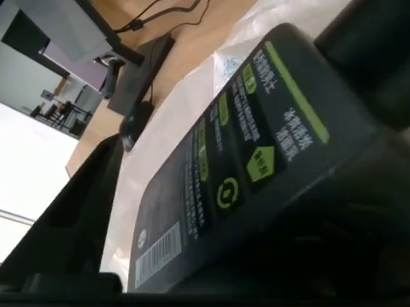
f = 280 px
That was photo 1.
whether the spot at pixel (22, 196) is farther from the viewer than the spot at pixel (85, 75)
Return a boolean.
true
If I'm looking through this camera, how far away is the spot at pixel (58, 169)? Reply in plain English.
Around 3.11 m.
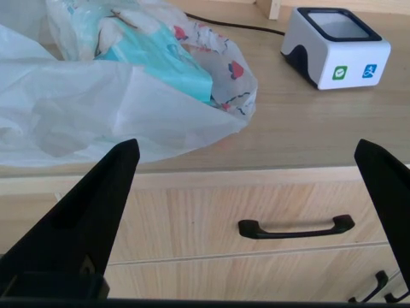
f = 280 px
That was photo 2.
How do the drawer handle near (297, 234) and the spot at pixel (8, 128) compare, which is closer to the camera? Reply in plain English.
The spot at pixel (8, 128), it seems.
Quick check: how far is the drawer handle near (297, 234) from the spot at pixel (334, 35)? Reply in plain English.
About 0.25 m apart.
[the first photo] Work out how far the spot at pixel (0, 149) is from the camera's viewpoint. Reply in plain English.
It's 2.81 m away.
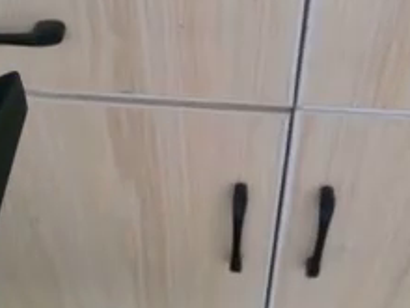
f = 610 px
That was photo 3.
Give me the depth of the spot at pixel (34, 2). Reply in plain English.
I'd estimate 0.41 m.
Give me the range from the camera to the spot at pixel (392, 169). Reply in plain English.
It's roughly 0.53 m from the lens.
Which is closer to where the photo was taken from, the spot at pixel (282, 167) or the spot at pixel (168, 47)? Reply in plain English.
The closer one is the spot at pixel (168, 47).
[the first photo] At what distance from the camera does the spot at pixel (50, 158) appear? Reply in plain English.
I'd say 3.06 m.
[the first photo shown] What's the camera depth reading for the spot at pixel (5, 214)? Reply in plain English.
2.89 m.
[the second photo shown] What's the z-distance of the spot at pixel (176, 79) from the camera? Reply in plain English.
The depth is 0.22 m.
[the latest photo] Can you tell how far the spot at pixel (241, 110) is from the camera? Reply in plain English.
About 0.48 m.
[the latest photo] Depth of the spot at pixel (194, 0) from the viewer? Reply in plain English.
The spot at pixel (194, 0) sits about 0.40 m away.
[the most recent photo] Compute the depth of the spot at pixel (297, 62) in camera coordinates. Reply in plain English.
The spot at pixel (297, 62) sits about 0.44 m away.
